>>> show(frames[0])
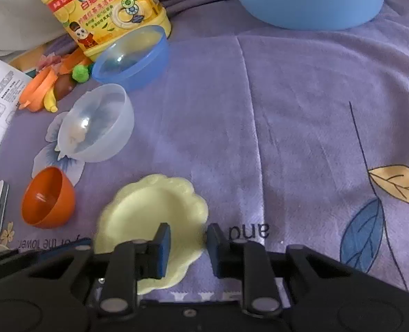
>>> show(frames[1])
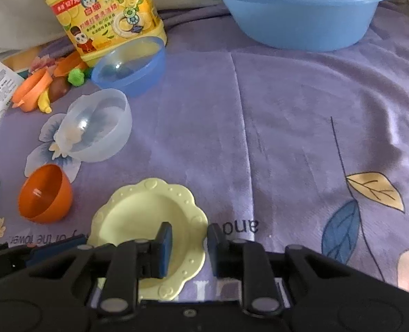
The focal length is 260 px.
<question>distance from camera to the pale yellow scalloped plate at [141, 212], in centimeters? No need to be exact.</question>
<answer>17 cm</answer>
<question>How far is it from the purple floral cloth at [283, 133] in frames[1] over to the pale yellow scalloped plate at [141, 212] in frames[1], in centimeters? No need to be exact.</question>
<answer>14 cm</answer>
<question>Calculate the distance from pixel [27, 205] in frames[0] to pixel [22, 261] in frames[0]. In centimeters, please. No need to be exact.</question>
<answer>10 cm</answer>
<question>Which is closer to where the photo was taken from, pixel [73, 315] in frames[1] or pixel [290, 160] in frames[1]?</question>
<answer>pixel [73, 315] in frames[1]</answer>
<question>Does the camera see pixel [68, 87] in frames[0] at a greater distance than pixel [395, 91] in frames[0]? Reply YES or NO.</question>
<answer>YES</answer>
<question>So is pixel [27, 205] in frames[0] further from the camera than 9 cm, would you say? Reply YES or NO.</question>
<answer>YES</answer>
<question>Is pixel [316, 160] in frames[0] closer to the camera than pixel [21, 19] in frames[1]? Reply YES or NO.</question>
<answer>YES</answer>
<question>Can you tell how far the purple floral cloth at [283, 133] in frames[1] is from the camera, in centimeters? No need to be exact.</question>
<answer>22 cm</answer>
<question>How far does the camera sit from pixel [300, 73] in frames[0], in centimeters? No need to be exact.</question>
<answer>22 cm</answer>
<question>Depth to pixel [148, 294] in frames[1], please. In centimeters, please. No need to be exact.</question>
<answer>13 cm</answer>
